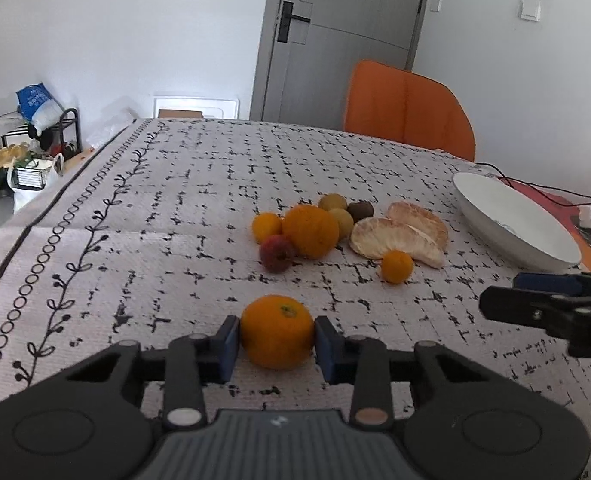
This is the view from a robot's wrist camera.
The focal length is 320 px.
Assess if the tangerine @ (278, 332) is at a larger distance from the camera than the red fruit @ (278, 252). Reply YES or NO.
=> NO
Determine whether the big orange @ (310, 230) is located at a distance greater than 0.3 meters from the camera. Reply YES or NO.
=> NO
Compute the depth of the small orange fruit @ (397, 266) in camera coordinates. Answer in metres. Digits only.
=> 0.224
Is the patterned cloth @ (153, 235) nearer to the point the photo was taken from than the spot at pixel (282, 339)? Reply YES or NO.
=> NO
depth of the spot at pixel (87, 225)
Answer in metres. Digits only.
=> 0.214
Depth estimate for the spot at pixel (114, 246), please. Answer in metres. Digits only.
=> 0.204
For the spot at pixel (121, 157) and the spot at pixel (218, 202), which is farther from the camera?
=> spot at pixel (121, 157)
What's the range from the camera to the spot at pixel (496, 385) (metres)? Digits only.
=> 0.063
